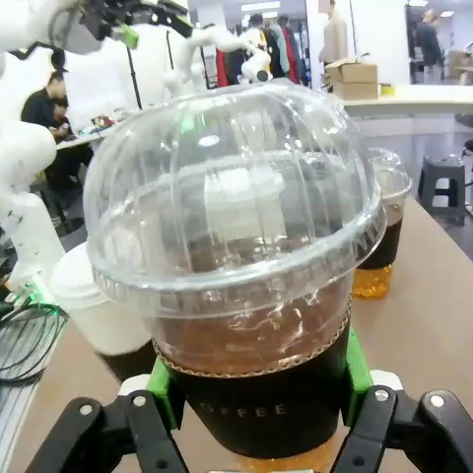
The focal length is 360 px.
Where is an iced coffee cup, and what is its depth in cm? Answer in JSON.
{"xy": [233, 199], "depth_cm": 8.0}
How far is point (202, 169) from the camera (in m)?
0.08
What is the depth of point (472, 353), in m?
0.33
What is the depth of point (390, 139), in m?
3.98
